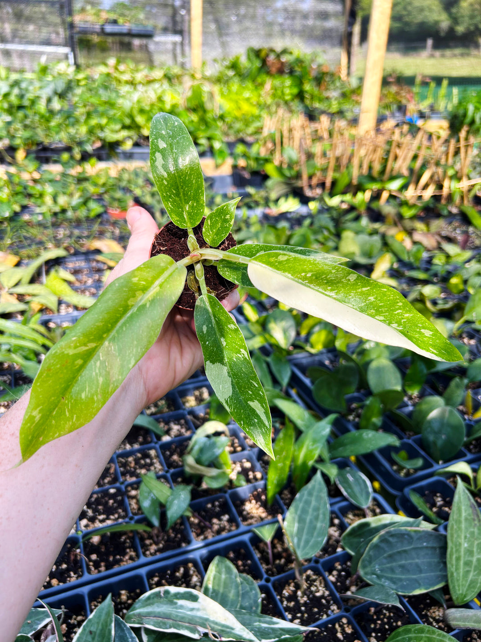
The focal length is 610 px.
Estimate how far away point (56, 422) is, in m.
0.32
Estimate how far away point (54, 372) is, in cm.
32.3
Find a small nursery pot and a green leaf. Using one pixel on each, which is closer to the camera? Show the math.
Small nursery pot: pixel (181, 250), depth ~ 46.7 cm
Green leaf: pixel (348, 303), depth ~ 34.8 cm
Compare the depths: 34.8 < 46.7
Answer: green leaf
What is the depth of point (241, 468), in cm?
63.2
